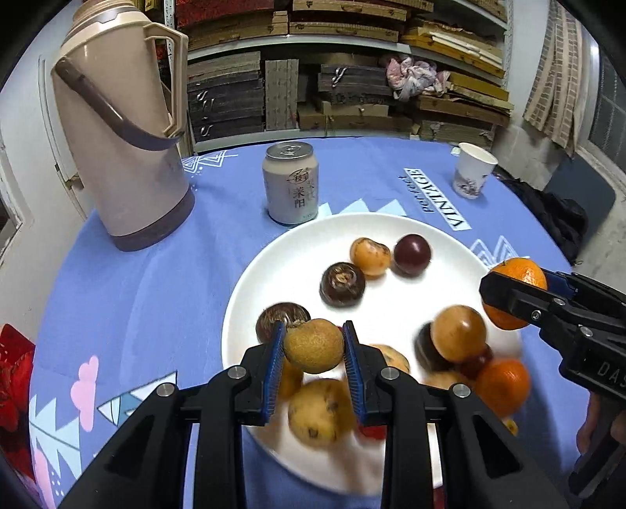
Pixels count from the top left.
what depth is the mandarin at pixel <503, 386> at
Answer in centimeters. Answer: 10.6 centimeters.
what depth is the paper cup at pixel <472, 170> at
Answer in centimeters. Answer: 31.3 centimeters.
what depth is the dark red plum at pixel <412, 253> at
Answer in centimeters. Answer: 21.5 centimeters.
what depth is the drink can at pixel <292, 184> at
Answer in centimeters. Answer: 25.0 centimeters.
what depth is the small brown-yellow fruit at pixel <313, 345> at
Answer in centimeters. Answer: 10.2 centimeters.
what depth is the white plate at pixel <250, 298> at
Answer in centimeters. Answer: 19.4 centimeters.
